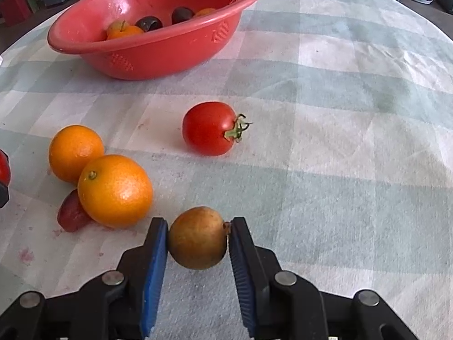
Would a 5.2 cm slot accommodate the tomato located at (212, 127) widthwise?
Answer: Yes
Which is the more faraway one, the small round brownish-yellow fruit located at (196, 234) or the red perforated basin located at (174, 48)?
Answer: red perforated basin
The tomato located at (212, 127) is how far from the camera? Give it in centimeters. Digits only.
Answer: 15.3
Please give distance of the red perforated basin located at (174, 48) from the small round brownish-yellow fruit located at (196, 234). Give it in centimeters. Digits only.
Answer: 12.9
